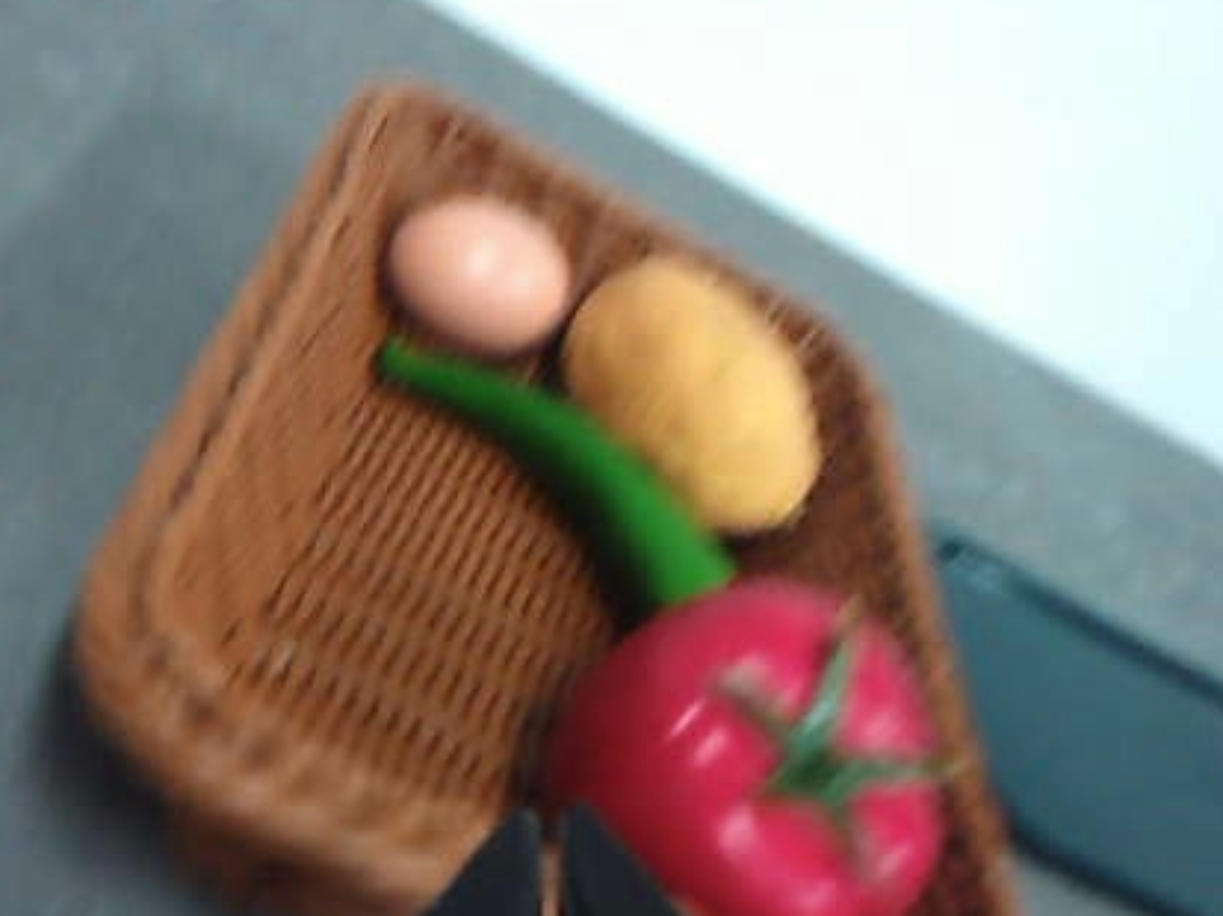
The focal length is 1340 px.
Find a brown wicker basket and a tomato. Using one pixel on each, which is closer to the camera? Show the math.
Brown wicker basket: at (341, 613), depth: about 31.3 cm
Tomato: at (748, 737), depth: about 25.2 cm
Compare the depths: 25.2 < 31.3
Closer: tomato
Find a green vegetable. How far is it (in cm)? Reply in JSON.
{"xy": [642, 536], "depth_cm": 35.6}
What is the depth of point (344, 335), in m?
0.358
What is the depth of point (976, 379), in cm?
72.0
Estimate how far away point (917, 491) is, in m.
0.571
